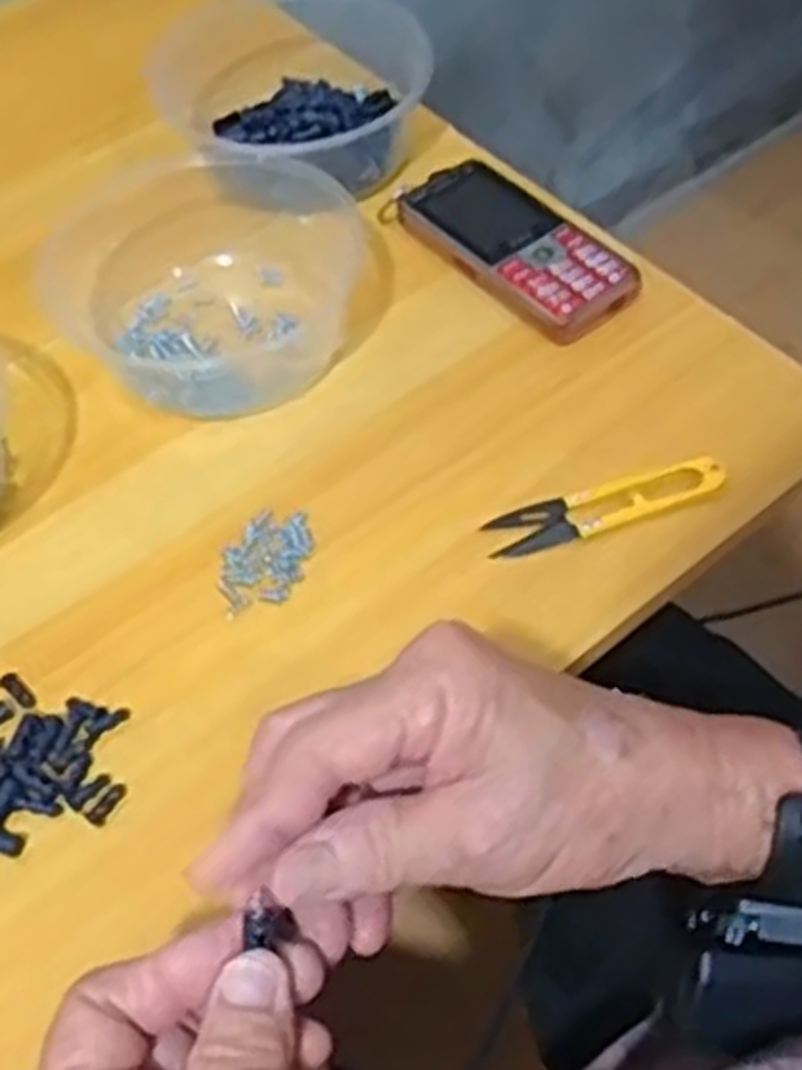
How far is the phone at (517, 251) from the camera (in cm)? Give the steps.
Edges: (425, 179), (612, 312)
True span parallel to the image plane: about 11.6 cm
Span in pixels = sqrt((612 - 425)^2 + (312 - 179)^2) = 229 px
Focal length: about 1190 px
Depth = focal length * true span / span in pixels = 1190 * 11.6 / 229 = 60.3 cm
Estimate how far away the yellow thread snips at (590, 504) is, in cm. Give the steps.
Edges: (484, 534), (724, 468)
True span parallel to the image plane: about 10.7 cm
Span in pixels = sqrt((724 - 484)^2 + (534 - 468)^2) = 249 px
Depth = focal length * true span / span in pixels = 1190 * 10.7 / 249 = 51.1 cm
